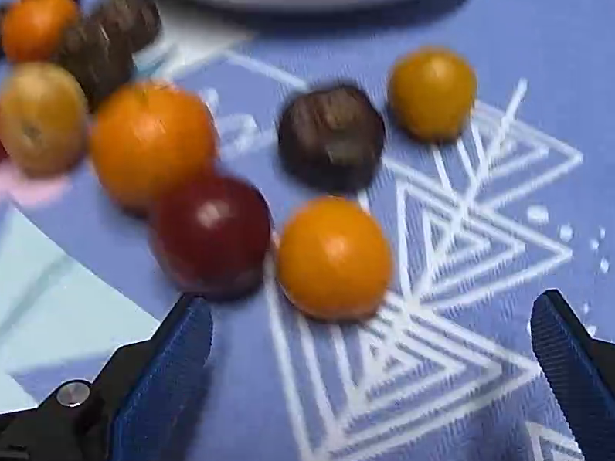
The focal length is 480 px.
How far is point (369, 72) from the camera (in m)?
0.219
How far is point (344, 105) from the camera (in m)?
0.177
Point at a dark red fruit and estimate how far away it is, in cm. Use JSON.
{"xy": [212, 232], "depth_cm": 12.5}
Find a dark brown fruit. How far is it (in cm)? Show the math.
Location: (332, 133)
Edges: (276, 136), (386, 136)
Size in pixels = 386 - 276 = 110 px
True size ≈ 4.0 cm
Distance from the camera = focal length * true size / size in pixels = 480 * 4.0 / 110 = 17.5 cm
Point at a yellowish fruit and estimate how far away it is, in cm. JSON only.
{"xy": [42, 118], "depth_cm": 14.4}
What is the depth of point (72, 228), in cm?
15.0
